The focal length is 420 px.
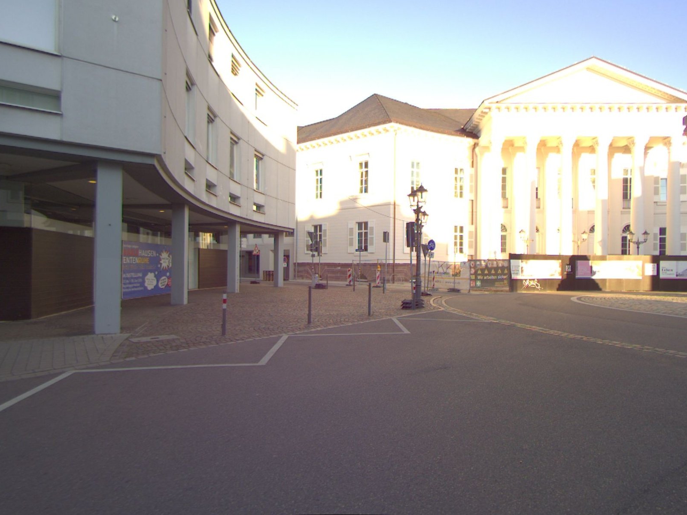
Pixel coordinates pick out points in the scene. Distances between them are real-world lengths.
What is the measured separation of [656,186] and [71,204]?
153ft

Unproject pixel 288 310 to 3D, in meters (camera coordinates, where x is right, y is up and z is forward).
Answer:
(-1.68, -1.59, 12.99)

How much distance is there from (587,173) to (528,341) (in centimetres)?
3831

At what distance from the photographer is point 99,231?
8.82 metres

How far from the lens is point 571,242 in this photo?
39523 millimetres

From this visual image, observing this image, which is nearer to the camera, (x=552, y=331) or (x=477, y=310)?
(x=552, y=331)

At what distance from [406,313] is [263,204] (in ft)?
46.1

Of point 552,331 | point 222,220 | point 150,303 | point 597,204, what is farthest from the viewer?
point 597,204

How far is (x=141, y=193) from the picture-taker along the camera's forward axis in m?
13.3

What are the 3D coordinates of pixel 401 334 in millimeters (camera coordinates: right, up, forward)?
(1221, -1552, 8830)

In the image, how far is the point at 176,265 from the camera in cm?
1511

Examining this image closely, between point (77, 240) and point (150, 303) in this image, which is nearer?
point (77, 240)

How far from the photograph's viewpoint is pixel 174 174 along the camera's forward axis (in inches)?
473

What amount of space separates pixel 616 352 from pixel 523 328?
8.35ft

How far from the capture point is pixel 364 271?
123 feet

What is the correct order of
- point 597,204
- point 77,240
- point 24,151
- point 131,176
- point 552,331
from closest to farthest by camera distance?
point 24,151 < point 552,331 < point 131,176 < point 77,240 < point 597,204

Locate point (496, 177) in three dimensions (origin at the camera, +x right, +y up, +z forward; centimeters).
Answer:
(1302, 658, 3614)

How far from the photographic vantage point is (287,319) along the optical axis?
36.1ft

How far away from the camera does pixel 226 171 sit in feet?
67.9

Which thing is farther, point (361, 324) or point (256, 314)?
point (256, 314)

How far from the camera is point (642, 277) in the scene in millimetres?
31177

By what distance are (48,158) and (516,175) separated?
3826cm

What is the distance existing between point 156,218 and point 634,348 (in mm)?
19771
